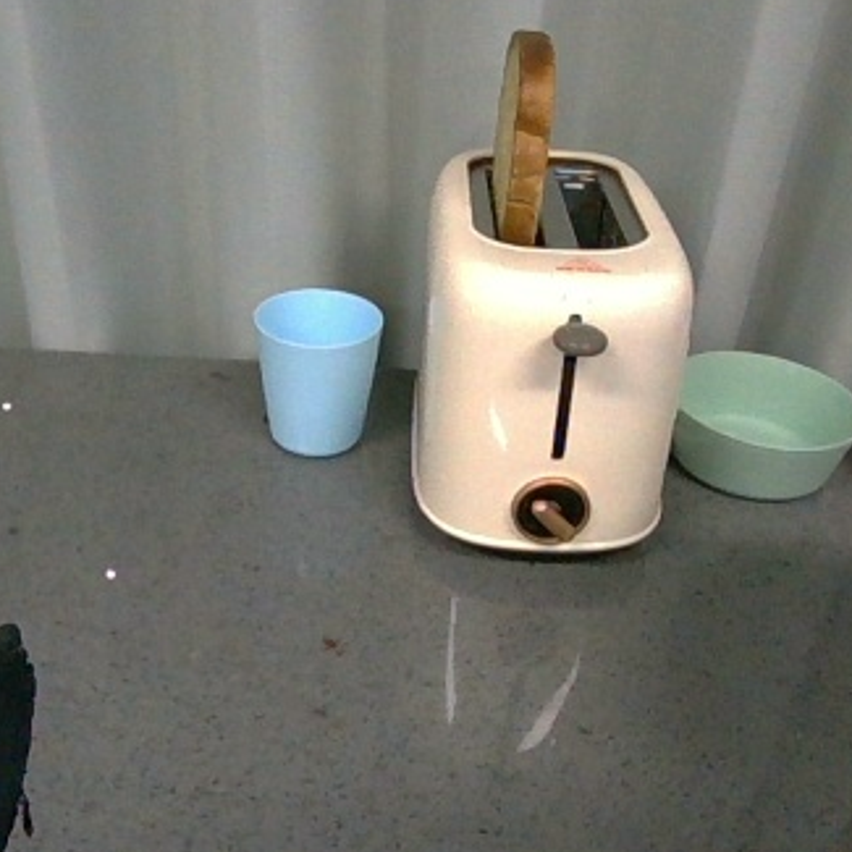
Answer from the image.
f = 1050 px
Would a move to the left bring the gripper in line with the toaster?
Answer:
no
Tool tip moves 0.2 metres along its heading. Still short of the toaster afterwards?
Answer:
yes
